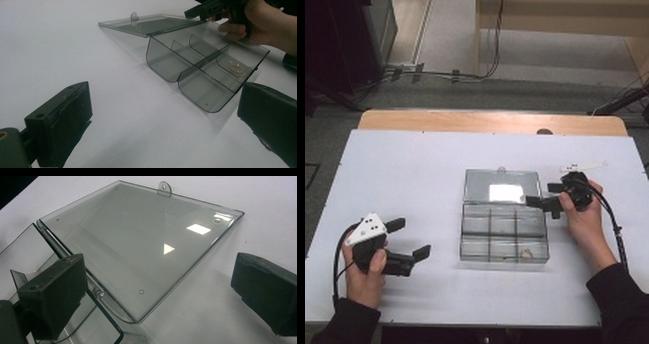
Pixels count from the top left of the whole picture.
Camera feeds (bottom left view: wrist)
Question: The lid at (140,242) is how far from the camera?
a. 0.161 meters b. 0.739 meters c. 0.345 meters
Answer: a

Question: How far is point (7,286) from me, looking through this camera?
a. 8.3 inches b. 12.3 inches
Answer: a

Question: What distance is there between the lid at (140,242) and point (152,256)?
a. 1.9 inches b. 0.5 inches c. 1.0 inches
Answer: c

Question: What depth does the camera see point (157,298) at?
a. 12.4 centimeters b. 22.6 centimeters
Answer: a

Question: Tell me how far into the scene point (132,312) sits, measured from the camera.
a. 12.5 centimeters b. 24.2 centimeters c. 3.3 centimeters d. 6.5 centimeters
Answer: a

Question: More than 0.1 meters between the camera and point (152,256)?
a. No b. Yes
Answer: b

